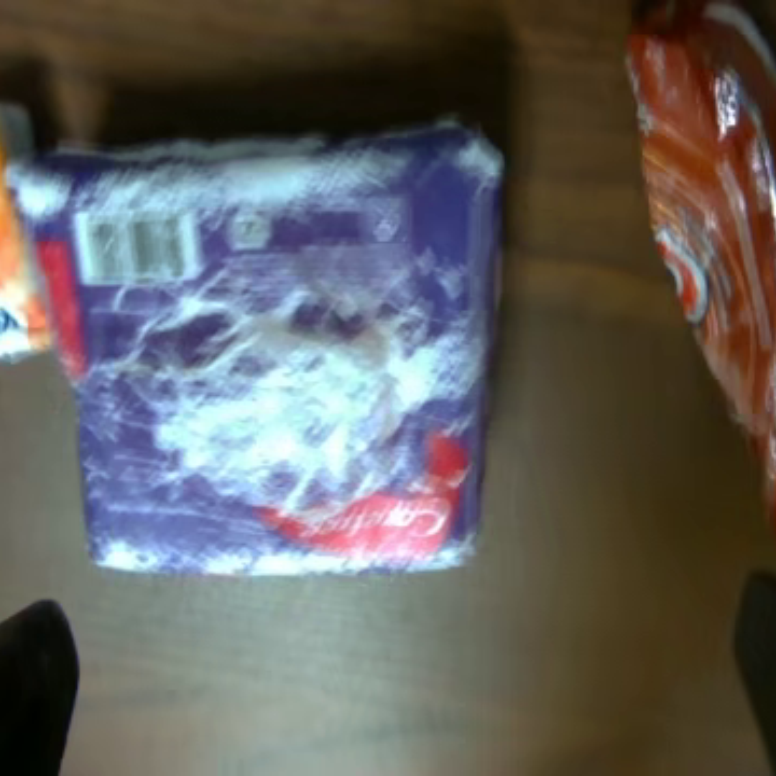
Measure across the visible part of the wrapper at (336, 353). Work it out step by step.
Physical size ≈ 11.4 cm
Endpoints: (67, 371), (489, 343)
Size in the image = sqrt((489 - 67)^2 + (371 - 343)^2) = 423 px
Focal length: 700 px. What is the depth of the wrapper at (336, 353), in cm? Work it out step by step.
Depth = focal length * physical size / size in the image = 700 * 11.4 / 423 = 18.9 cm
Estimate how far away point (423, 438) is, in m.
0.19
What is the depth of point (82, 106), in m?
0.22
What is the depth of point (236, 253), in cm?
17.7
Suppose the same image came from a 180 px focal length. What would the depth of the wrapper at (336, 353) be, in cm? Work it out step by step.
Depth = focal length * physical size / size in the image = 180 * 11.4 / 423 = 4.9 cm
